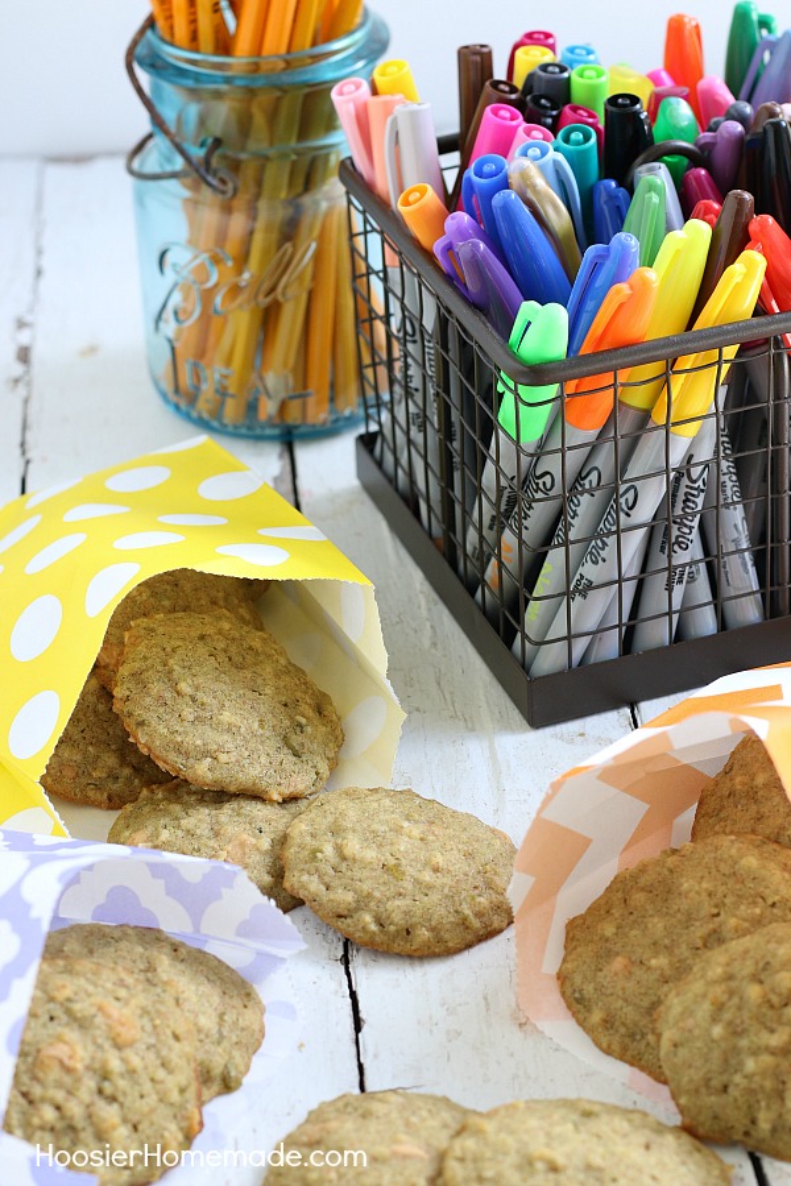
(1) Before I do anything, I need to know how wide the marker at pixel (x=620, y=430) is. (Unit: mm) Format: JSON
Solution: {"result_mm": 10}
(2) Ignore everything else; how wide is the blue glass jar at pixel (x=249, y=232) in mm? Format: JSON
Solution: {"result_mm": 70}
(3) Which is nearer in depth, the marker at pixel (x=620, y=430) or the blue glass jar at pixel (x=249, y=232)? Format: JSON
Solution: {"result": "marker"}
